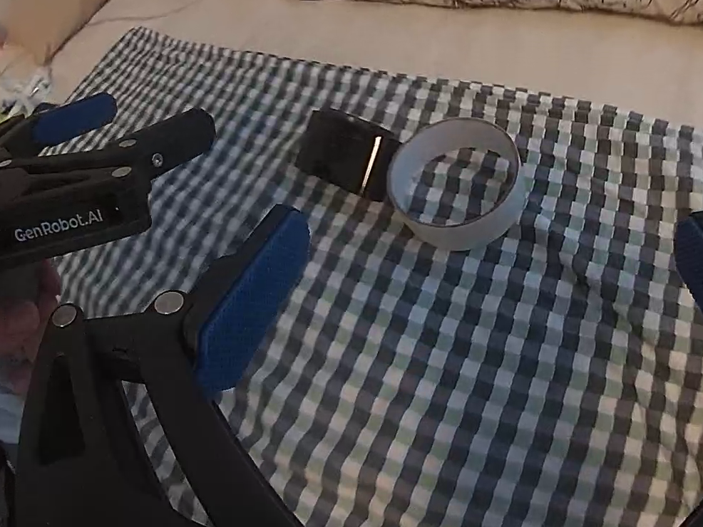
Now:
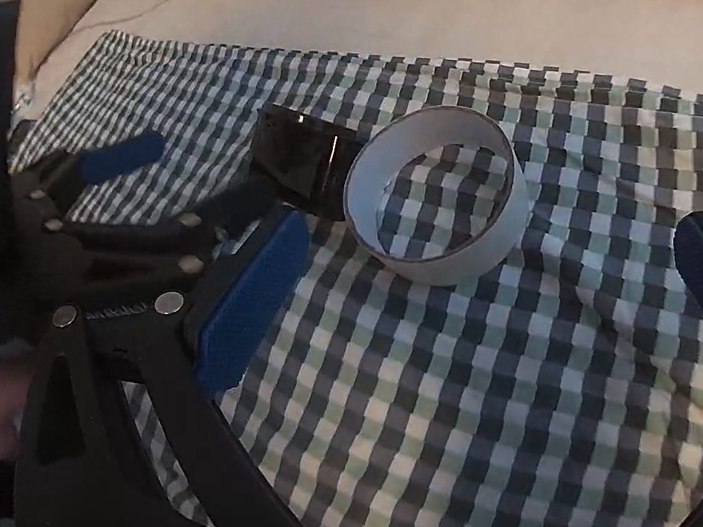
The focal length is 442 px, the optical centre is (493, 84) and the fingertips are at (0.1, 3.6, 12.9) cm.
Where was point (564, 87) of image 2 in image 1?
[554, 109]
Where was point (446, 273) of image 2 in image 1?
[463, 239]
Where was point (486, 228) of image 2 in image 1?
[493, 208]
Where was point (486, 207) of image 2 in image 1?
[493, 194]
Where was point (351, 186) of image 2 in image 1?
[392, 174]
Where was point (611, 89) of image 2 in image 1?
[590, 112]
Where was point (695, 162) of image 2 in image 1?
[650, 168]
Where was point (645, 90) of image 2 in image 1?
[616, 113]
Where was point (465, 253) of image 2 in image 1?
[478, 223]
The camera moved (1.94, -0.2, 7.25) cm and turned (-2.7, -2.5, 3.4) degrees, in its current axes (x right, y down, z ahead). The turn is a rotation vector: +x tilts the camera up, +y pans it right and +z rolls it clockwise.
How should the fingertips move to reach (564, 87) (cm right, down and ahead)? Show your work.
Same point in image 1: (554, 109)
Lens distortion: too large to triangulate
Depth ≈ 23.7 cm
Right of the camera = (x - centre x) · depth / focal length = (564 - 493) · 23.7 / 442 = 3.8 cm
Down from the camera = (y - centre y) · depth / focal length = (87 - 84) · 23.7 / 442 = 0.2 cm
From the fingertips = (right, down, depth) - fingertips = (3.8, 0.2, 23.7) - (0.1, 3.6, 12.9) = (3.7, -3.4, 10.8) cm
Between the fingers? no
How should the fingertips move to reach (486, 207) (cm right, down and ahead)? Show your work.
Same point in image 1: (493, 194)
Lens distortion: small
Without the rotation = (493, 194) rotated by (2.7, 2.5, -3.4) degrees = (518, 171)
Parallax in y = 171 - 207 = -36 px
Pixels from centre = 171 - 84 = 87 px
Depth = (focal length · move down - pixels from centre · move ahead) / parallax = (442 · (-0.2) - 87 · 7.25) / (-36) = (-88.4 - 630.75) / (-36) = -719.15 / (-36) = 20.0 cm
Right of the camera ≈ -0.3 cm
Down from the camera ≈ 5.8 cm
From the fingertips = (right, down, depth) - fingertips = (-0.3, 5.8, 20.0) - (0.1, 3.6, 12.9) = (-0.4, 2.2, 7.1) cm
Between the fingers? no
